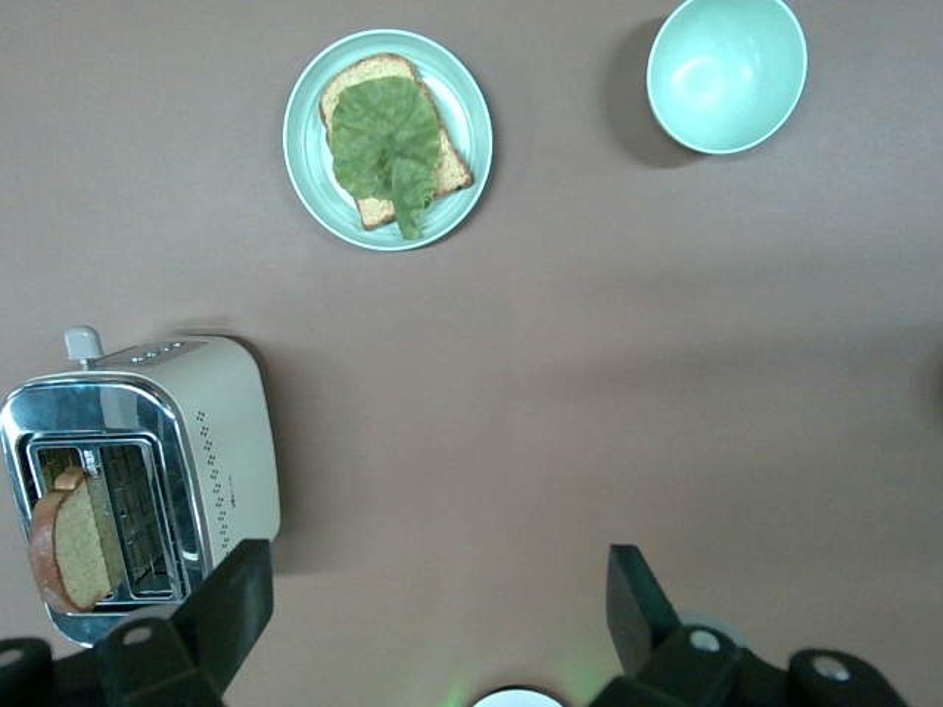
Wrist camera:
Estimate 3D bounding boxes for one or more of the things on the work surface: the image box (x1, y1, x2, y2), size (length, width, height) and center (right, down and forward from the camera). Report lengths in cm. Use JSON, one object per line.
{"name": "light turquoise plate", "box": [283, 29, 494, 250], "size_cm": [19.8, 19.6, 2.0], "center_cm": [-7.9, -20.2, 55.3]}

